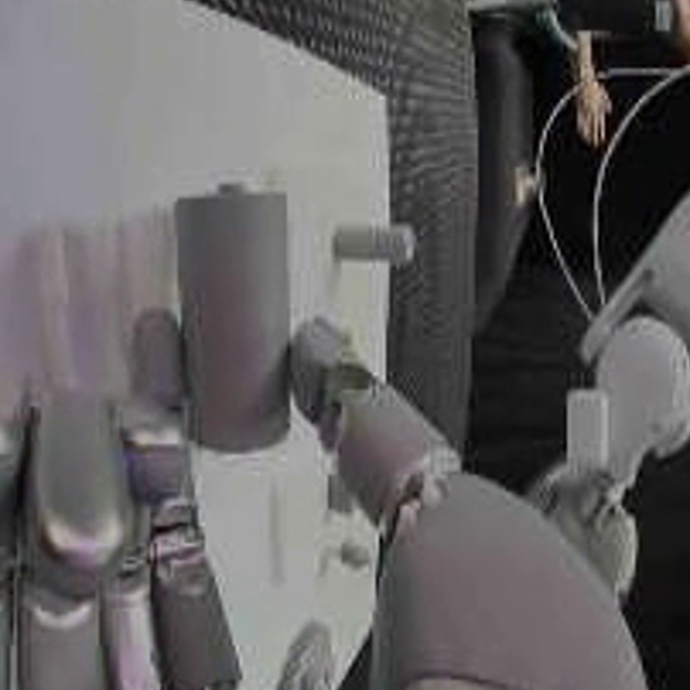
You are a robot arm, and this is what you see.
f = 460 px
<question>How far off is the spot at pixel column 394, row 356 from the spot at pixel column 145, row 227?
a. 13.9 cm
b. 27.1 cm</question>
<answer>b.</answer>
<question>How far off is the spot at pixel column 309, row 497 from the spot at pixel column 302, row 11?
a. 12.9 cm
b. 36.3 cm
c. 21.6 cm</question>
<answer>c.</answer>
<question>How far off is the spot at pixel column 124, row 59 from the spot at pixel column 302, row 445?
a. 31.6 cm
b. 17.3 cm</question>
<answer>b.</answer>
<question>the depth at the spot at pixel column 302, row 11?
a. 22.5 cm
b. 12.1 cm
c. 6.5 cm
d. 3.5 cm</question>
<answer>a.</answer>
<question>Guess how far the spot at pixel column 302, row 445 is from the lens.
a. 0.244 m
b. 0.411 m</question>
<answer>a.</answer>
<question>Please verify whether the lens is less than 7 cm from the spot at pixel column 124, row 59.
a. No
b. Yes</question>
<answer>a.</answer>
